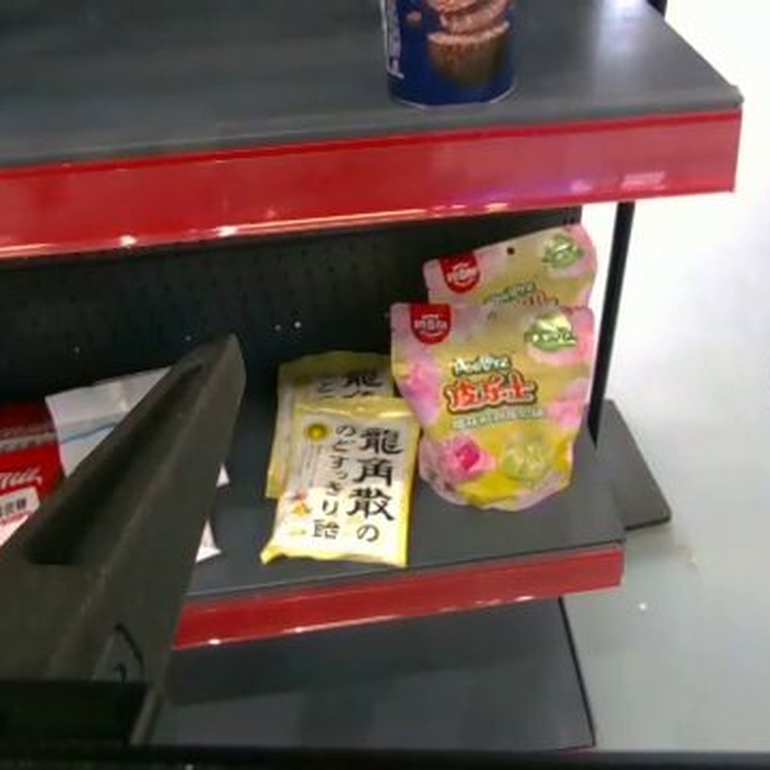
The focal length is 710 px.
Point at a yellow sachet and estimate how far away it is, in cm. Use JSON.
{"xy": [343, 503], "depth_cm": 67.2}
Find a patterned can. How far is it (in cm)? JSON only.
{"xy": [448, 35], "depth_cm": 32.4}
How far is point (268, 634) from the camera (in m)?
0.652
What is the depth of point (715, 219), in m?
1.863
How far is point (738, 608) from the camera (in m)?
1.169
